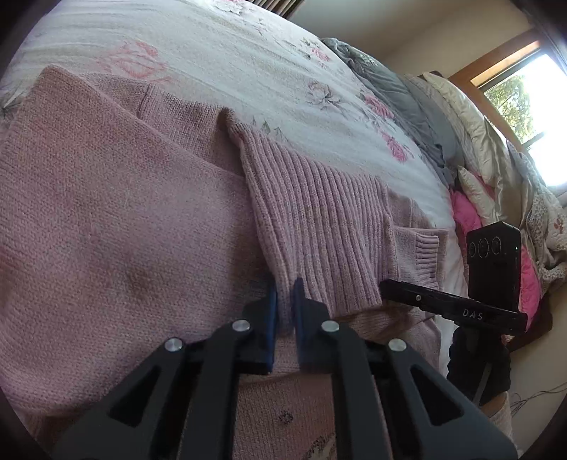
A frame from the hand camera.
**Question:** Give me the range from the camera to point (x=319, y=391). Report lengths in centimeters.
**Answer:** The depth is 12.3 cm.

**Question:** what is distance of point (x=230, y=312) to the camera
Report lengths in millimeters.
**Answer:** Approximately 104 mm.

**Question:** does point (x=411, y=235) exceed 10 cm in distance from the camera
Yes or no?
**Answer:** Yes

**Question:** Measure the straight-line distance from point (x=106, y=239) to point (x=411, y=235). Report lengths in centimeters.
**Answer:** ~30.7 cm

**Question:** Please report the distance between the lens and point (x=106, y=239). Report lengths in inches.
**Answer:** About 2.7 in from the camera.

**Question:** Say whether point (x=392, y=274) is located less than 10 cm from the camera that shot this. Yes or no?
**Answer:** No

